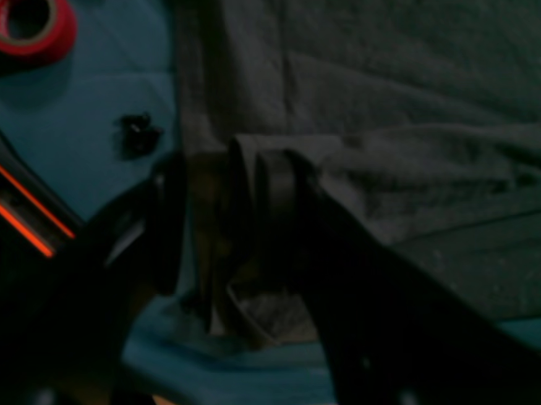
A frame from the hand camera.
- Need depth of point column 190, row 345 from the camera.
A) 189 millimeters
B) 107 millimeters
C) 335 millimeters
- A
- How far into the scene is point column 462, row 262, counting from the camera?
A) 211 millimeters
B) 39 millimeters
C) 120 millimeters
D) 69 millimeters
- A
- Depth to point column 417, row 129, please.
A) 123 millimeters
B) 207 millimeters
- B
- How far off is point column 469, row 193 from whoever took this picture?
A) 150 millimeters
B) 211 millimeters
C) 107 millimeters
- B
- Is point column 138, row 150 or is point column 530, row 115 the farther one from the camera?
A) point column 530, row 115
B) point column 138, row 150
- A
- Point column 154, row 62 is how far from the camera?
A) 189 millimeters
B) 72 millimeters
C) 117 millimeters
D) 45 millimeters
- A
